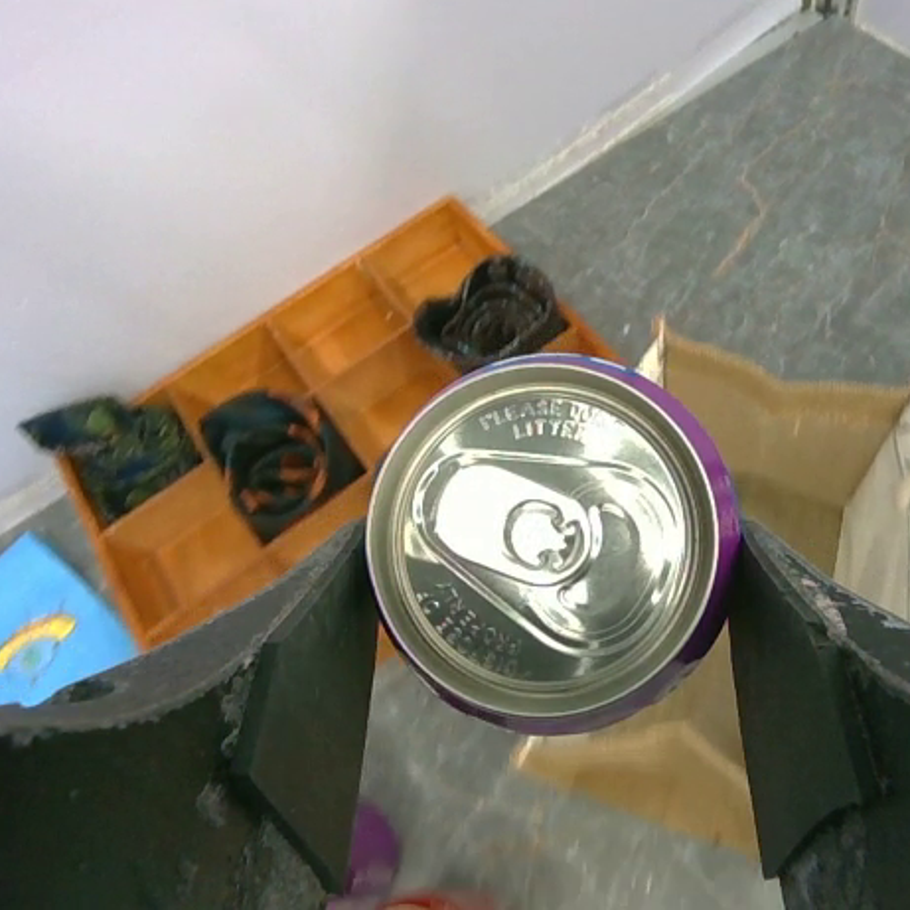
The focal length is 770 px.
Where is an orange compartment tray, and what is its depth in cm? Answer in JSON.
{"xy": [182, 559], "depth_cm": 52.8}
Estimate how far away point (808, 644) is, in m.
0.092
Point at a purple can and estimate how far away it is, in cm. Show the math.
Pixel: (553, 530)
Edge pixels: (420, 675), (686, 410)
Apparent size = √((686 - 420)² + (675 - 410)²) = 375 px
Actual size ≈ 5.7 cm
Distance from the camera = focal length · actual size / apparent size = 770 · 5.7 / 375 = 11.7 cm
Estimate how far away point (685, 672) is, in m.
0.119
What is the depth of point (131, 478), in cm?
50.5
